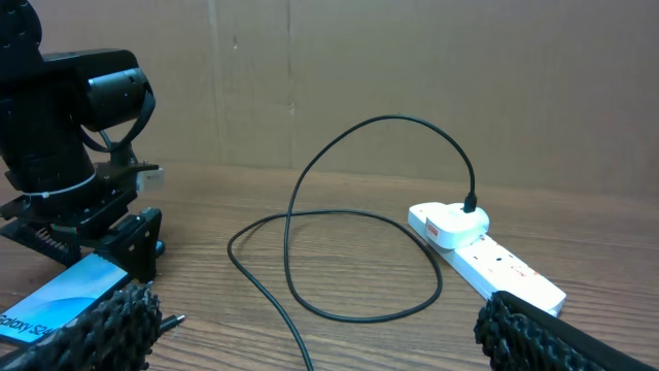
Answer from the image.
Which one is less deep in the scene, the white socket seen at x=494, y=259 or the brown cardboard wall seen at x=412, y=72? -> The white socket.
